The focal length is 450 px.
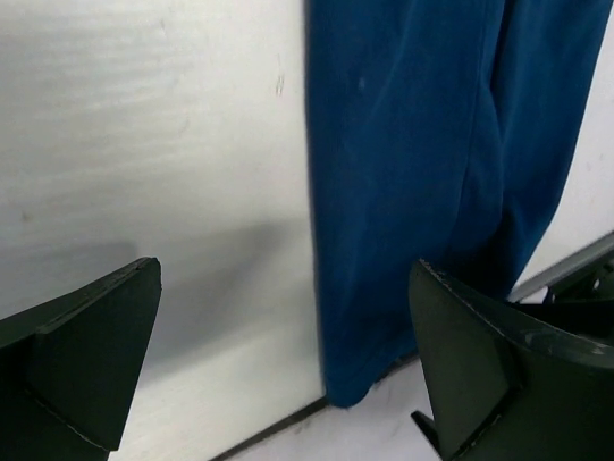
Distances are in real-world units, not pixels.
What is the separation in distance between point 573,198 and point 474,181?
0.17 meters

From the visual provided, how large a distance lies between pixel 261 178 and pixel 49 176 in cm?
7.7

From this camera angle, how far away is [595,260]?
1.532 feet

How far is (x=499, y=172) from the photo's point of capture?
266 millimetres

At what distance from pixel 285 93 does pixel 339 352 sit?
157 mm

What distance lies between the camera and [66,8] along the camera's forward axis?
11.6 centimetres

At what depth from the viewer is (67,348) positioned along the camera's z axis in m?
0.09

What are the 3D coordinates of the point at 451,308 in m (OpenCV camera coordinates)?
(0.035, 0.019, 0.108)

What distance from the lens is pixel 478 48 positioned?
0.21 m

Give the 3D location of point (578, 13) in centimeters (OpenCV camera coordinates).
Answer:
(15.2, -12.2, 24.7)

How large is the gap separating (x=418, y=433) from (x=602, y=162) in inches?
11.26

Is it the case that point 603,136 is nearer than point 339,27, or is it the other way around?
point 339,27

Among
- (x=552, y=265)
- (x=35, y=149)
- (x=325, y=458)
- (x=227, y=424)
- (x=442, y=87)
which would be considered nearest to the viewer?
(x=35, y=149)

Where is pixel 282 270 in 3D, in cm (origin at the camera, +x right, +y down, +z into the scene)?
(-1.2, 1.9, 21.2)

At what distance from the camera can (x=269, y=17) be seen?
15.1cm

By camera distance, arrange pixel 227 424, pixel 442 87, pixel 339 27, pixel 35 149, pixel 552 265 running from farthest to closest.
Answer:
pixel 552 265 > pixel 227 424 > pixel 442 87 > pixel 339 27 > pixel 35 149

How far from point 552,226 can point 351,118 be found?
0.27 m

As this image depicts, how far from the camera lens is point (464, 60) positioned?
0.21m

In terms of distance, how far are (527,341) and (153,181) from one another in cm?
12.4

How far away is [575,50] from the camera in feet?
0.86

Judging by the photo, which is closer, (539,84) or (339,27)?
(339,27)

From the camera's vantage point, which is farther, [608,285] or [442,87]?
[608,285]

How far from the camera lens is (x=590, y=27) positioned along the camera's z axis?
259mm
